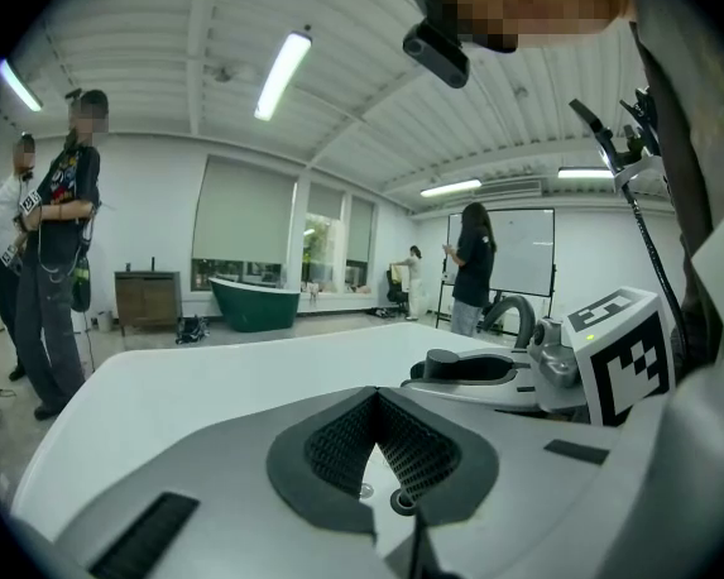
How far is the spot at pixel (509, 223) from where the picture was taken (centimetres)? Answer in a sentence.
The spot at pixel (509, 223) sits 165.1 centimetres from the camera.

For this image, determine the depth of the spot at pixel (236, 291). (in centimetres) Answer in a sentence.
The z-distance from the camera to the spot at pixel (236, 291) is 210.8 centimetres.

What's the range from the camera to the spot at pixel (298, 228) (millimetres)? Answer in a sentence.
Relative to the camera, the spot at pixel (298, 228) sits at a depth of 3285 millimetres.

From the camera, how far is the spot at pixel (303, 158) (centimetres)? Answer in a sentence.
From the lens, the spot at pixel (303, 158) is about 283.5 centimetres away.

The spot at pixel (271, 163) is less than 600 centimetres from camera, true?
yep

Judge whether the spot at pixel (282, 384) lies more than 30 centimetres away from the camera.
yep

